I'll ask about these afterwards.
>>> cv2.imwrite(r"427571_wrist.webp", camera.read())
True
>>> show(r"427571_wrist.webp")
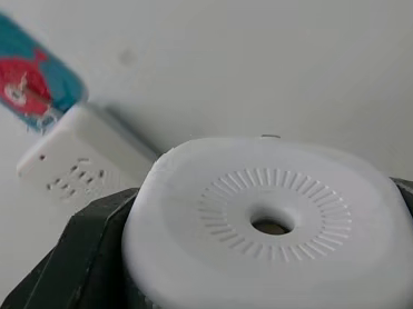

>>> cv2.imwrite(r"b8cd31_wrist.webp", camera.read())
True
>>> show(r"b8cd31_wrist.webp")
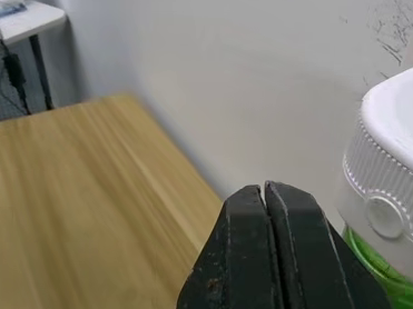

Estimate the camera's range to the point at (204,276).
about 0.068 m
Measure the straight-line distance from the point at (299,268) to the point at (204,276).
about 0.015 m
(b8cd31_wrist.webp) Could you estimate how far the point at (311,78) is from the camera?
about 0.286 m
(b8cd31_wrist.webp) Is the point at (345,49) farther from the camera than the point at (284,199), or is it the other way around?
the point at (345,49)
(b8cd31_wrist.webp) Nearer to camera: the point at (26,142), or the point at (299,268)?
the point at (299,268)
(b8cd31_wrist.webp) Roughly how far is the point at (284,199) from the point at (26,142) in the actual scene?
about 0.511 m
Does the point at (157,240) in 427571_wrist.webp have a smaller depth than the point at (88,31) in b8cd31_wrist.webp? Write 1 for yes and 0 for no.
1
